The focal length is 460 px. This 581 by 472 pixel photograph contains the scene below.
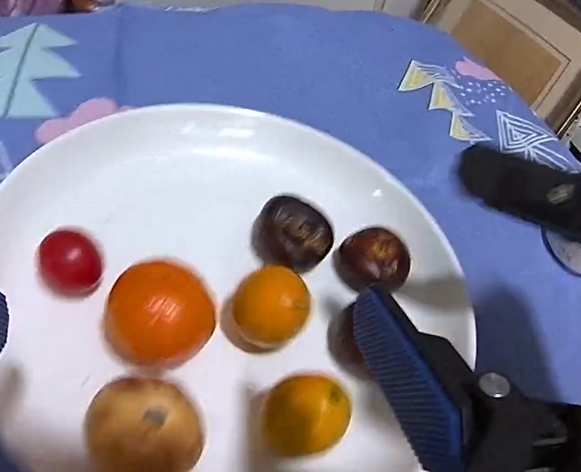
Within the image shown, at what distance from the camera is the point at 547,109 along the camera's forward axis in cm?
106.8

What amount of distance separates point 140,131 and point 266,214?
0.307ft

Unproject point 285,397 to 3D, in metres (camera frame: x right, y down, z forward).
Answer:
(0.000, 0.063, 0.172)

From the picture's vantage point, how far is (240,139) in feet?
0.947

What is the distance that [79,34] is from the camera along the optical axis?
1.155 ft

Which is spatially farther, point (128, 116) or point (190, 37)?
point (190, 37)

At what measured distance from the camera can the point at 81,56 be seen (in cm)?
33.1

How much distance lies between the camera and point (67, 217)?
22.6 centimetres

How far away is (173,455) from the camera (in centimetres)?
14.6

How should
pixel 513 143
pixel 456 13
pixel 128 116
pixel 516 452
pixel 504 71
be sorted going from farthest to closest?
pixel 456 13
pixel 504 71
pixel 513 143
pixel 128 116
pixel 516 452

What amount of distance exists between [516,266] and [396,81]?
0.237 m

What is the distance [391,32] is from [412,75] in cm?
9.7

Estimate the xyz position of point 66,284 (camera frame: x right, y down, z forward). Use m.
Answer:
(-0.101, 0.025, 0.191)

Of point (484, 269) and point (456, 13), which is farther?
point (456, 13)

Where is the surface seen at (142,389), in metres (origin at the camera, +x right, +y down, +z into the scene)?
(-0.051, 0.058, 0.156)

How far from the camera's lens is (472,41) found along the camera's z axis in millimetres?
1255

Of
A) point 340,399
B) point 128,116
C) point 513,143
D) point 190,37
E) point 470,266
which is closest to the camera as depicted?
point 340,399

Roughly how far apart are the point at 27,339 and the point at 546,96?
1.279 meters

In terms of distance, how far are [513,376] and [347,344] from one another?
12.3 cm

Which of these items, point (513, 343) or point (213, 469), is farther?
point (513, 343)

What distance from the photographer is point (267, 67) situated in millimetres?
400

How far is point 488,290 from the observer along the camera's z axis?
0.302 m

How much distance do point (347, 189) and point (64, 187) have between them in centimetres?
17.2
